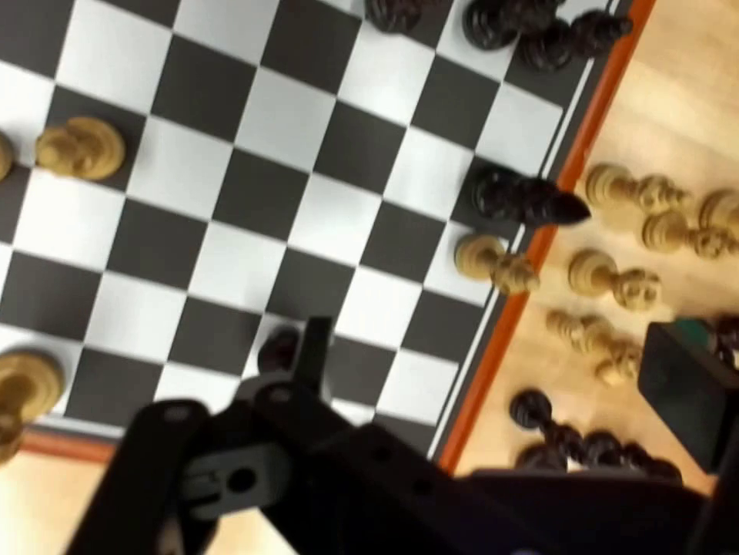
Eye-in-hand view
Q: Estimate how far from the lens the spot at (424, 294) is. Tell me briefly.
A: About 12.5 inches.
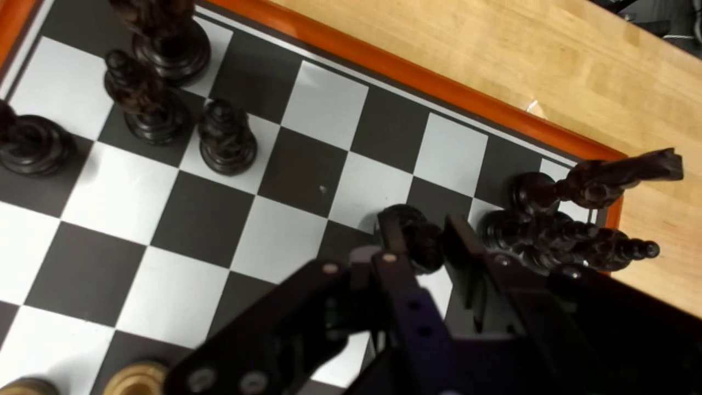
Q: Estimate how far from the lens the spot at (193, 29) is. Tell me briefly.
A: About 7.7 inches.
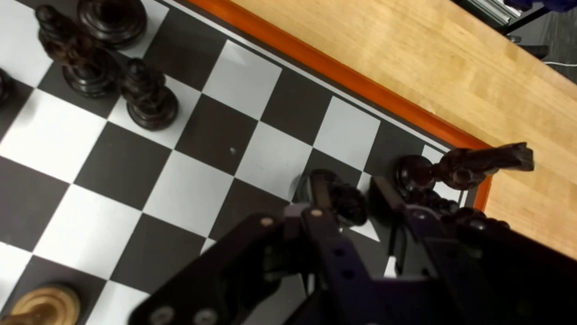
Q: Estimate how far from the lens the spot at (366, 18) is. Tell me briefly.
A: About 10.6 inches.
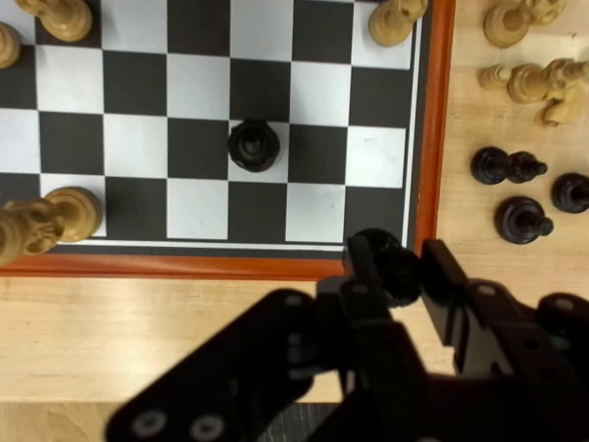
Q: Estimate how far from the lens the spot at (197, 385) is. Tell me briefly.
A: About 3.5 inches.
